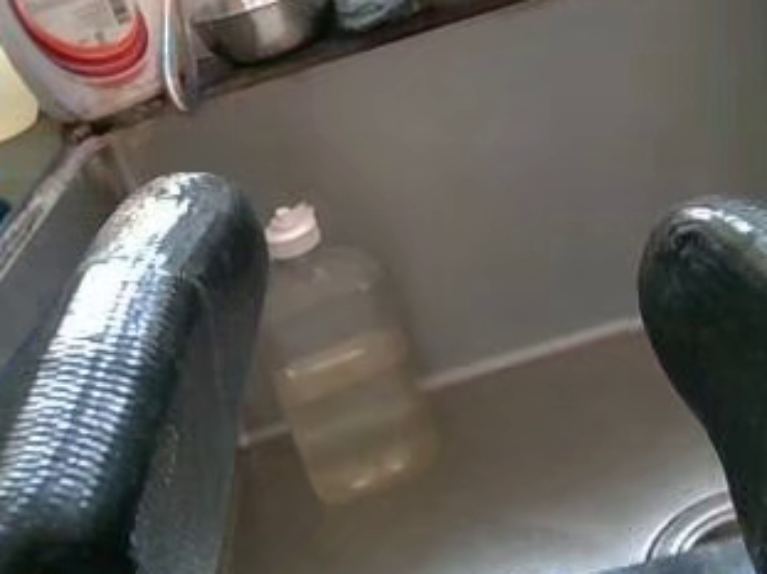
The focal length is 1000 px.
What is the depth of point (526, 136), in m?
0.568
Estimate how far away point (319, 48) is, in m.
0.551
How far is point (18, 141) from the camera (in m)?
0.564
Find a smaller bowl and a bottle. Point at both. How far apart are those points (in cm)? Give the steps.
Smaller bowl: at (270, 18), depth ≈ 54.3 cm
Bottle: at (334, 346), depth ≈ 53.4 cm
Gap in the image plane ≈ 18.1 cm
Depth gap = 54.3 − 53.4 = 0.9 cm
Distance = √(gap in the image plane² + depth gap²) = √(18.1² + 0.9²) = 18.1 cm
